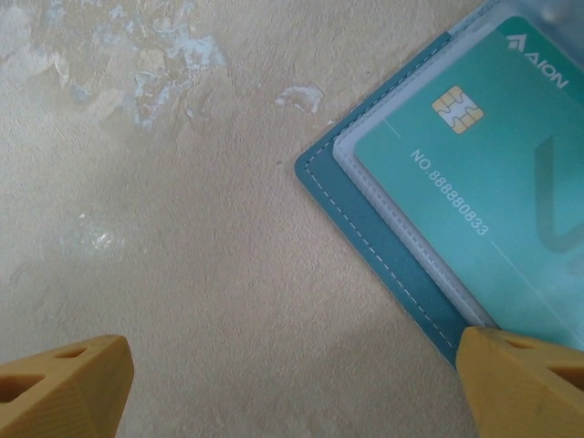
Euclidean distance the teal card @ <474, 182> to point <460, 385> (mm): 55
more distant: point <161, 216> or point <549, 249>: point <161, 216>
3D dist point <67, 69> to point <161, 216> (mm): 77
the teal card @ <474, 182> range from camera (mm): 92
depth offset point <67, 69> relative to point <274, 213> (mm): 28
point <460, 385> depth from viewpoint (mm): 97
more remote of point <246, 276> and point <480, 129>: point <246, 276>
